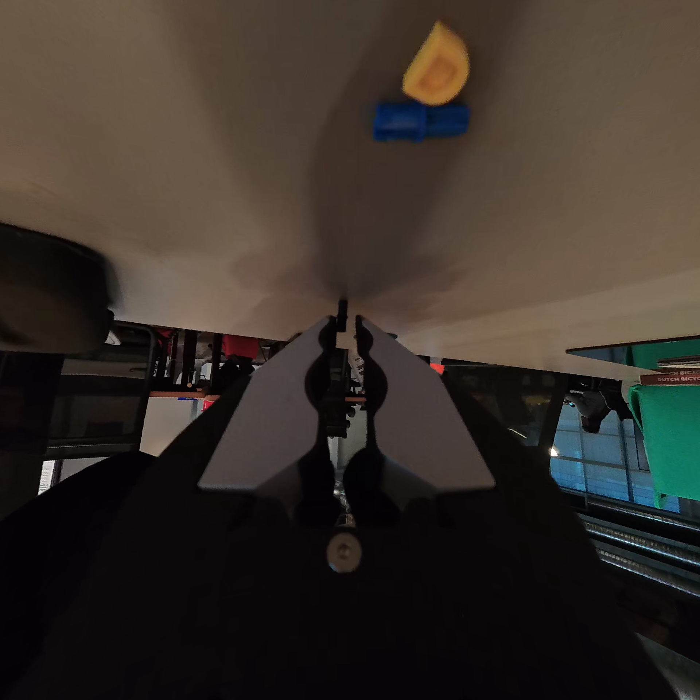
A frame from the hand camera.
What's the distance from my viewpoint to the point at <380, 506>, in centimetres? 10.0
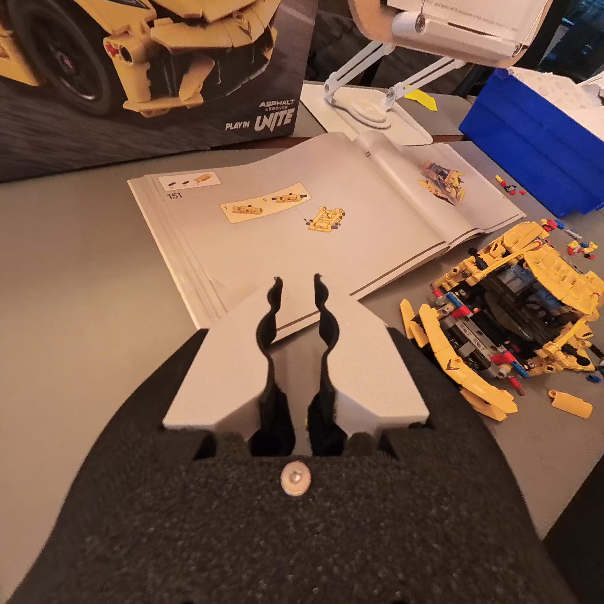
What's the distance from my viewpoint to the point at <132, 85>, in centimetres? 19.6
